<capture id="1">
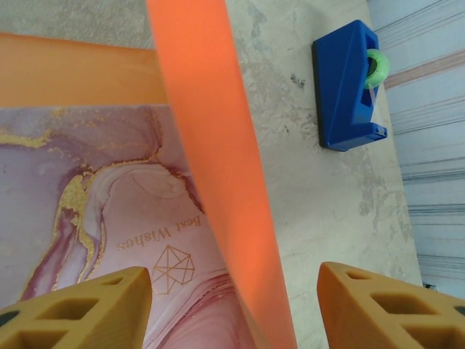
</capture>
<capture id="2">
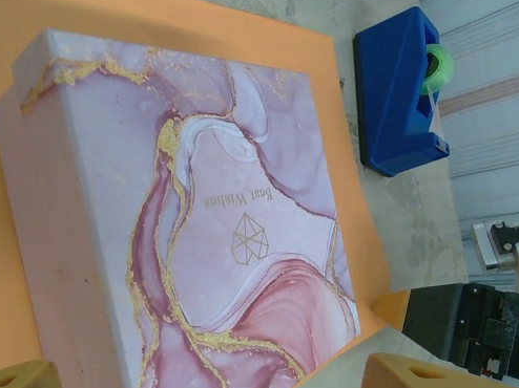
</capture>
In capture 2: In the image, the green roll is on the right.
